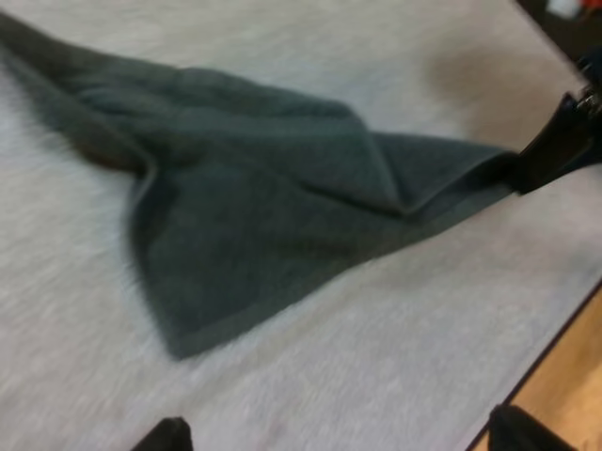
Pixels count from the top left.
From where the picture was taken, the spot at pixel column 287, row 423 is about 340 mm away.
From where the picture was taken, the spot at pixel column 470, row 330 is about 413 mm away.
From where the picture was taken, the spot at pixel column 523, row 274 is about 450 mm away.
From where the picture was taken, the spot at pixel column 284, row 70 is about 410 mm away.
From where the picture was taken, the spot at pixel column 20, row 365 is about 285 mm away.
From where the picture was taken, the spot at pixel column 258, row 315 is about 354 mm away.
